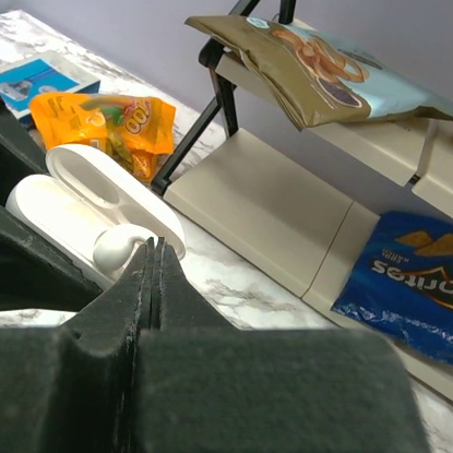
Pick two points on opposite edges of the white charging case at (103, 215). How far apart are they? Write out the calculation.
True size ≈ 3.7 cm
Edges: (69, 256), (134, 179)
Apparent size = √((134 - 69)² + (256 - 179)²) = 101 px
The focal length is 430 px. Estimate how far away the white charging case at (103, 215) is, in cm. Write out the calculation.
Distance from the camera = focal length · true size / apparent size = 430 · 3.7 / 101 = 15.8 cm
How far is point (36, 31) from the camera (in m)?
0.844
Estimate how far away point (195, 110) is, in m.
0.818
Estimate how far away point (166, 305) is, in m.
0.092
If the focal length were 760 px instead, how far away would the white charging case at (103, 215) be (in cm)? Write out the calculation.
Distance from the camera = focal length · true size / apparent size = 760 · 3.7 / 101 = 27.8 cm
